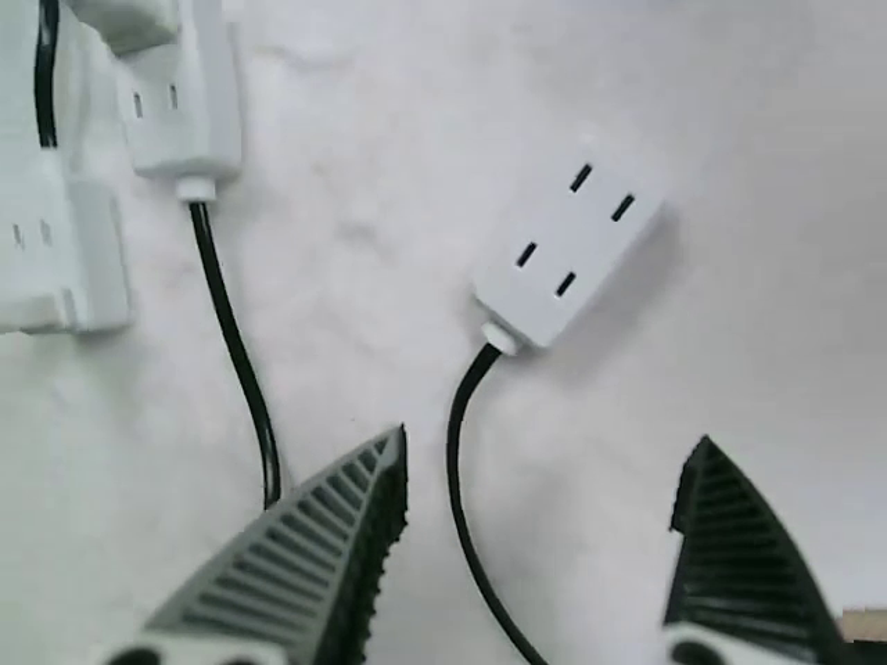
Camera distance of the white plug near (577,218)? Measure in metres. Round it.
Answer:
The white plug near (577,218) sits about 0.15 metres away.
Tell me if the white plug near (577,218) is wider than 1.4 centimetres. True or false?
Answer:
true
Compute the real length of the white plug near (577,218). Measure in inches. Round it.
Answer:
Around 2 inches, longest side.
